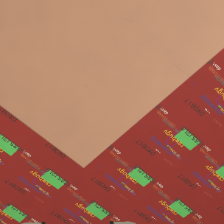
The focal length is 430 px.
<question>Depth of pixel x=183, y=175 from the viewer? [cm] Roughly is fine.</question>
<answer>143</answer>
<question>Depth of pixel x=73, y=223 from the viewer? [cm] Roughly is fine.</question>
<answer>151</answer>
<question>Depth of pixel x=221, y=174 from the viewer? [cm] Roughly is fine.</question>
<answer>144</answer>
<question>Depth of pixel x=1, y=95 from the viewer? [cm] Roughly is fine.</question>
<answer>50</answer>
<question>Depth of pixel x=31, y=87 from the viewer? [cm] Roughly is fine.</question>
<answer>49</answer>
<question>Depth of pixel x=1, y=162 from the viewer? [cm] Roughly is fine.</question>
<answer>135</answer>
